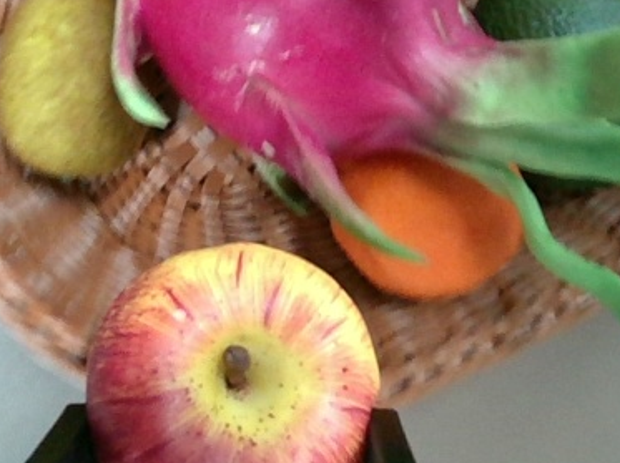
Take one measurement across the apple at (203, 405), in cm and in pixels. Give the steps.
Real size ≈ 6.6 cm
Endpoints: (91, 431), (378, 367)
Size in the image = √((378 - 91)² + (431 - 367)²) = 294 px
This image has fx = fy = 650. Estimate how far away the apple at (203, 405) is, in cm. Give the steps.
Depth = focal length × real size / size in the image = 650 × 6.6 / 294 = 14.6 cm
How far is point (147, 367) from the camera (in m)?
0.136
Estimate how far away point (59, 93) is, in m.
0.205
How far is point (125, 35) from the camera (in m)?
0.193
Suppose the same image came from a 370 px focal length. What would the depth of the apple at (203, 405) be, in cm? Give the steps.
Depth = focal length × real size / size in the image = 370 × 6.6 / 294 = 8.3 cm
